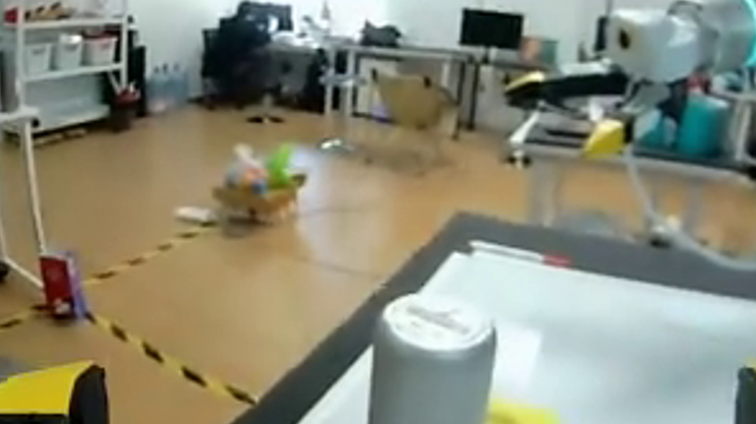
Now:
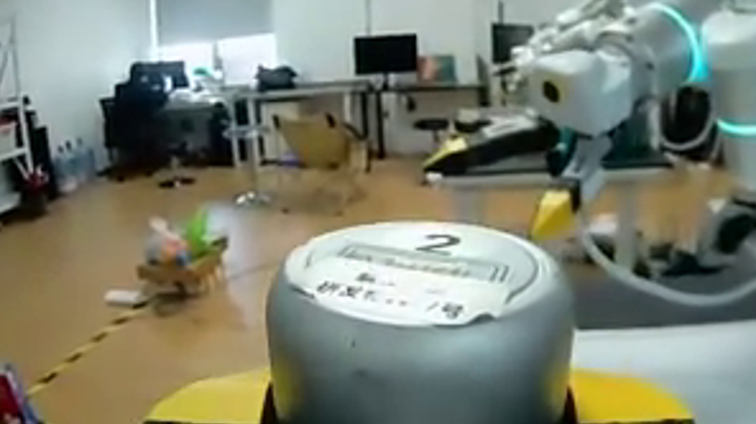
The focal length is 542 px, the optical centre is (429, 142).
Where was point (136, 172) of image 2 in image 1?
[227, 104]
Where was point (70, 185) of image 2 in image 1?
[159, 106]
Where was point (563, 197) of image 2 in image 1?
[617, 126]
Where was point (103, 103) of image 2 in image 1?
[206, 33]
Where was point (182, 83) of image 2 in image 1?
[287, 26]
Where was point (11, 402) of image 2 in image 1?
[65, 287]
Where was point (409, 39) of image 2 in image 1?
[516, 18]
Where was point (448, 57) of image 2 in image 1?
[551, 41]
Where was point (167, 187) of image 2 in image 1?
[255, 123]
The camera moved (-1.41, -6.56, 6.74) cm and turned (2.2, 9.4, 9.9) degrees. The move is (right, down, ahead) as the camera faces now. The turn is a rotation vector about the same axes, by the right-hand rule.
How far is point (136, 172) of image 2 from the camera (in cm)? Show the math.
Match in image 1: (227, 104)
Lens distortion: too large to triangulate
Depth by eye ≈ 498.5 cm
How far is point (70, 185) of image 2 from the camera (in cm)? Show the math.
Match in image 1: (159, 106)
Lens distortion: too large to triangulate
Depth by eye ≈ 436.6 cm
